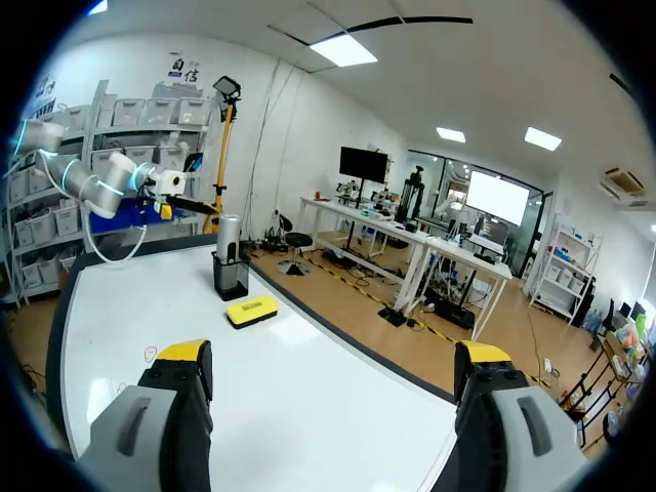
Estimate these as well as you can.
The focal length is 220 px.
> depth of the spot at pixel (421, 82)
About 2088 millimeters
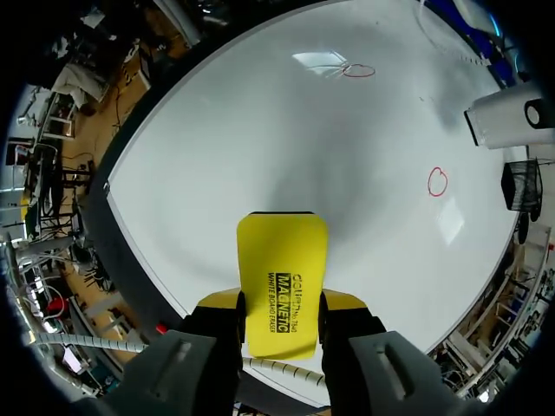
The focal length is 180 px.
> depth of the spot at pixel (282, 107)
About 166 millimeters
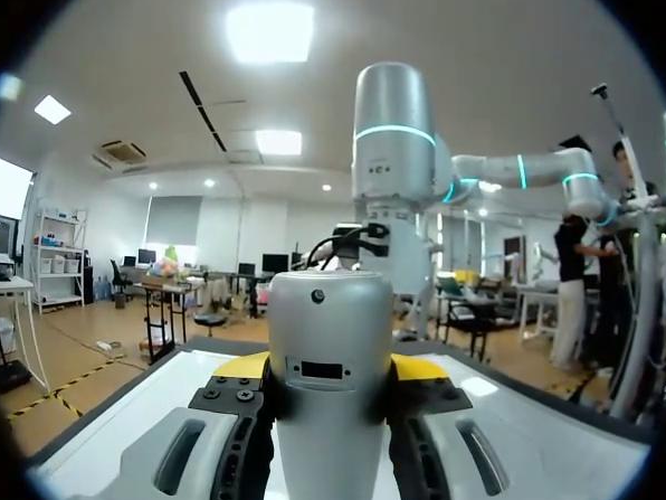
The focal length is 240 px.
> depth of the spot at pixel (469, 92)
About 1634 millimeters
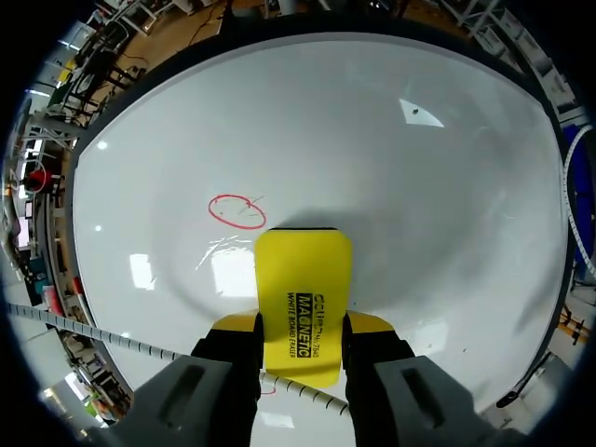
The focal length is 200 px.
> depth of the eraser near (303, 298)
About 90 millimeters
